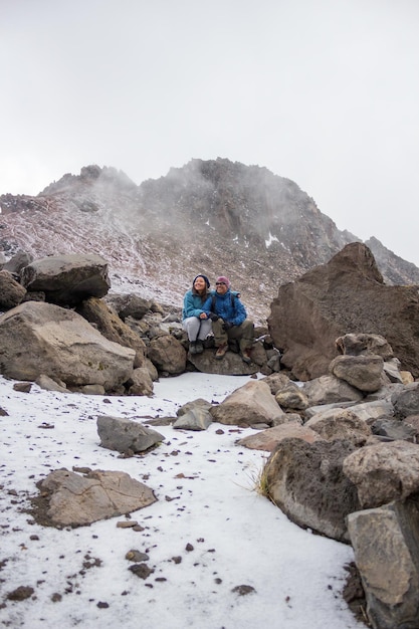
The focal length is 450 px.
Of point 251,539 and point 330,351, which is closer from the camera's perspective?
point 251,539

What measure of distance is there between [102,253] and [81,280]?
19.9 metres

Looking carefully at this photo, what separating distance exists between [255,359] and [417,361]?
3.14 meters

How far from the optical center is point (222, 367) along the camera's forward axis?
9211mm

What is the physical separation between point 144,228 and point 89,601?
34.7m

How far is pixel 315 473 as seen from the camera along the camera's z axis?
291 centimetres

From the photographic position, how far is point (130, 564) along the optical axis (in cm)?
242

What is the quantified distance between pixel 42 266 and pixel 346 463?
6.45 metres

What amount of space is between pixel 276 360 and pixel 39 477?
6877mm

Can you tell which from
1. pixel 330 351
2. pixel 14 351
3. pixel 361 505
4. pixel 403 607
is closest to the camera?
pixel 403 607

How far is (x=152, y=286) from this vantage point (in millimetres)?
23406

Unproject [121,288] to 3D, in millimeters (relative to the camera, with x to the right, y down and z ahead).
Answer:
(-4057, -1176, 20594)

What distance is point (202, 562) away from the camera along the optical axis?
2.46 metres

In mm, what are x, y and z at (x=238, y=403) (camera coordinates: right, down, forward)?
(347, 1059, 5348)

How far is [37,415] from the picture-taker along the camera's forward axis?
4617 mm

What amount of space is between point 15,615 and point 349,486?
73.7 inches

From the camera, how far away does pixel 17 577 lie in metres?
2.23

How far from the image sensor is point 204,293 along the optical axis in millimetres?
9406

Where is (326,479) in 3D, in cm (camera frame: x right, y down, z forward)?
(73, 104, 282)

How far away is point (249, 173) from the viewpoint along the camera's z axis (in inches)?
1761

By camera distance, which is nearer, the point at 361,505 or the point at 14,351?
the point at 361,505

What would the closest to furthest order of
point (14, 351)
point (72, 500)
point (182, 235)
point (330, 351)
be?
point (72, 500) < point (14, 351) < point (330, 351) < point (182, 235)
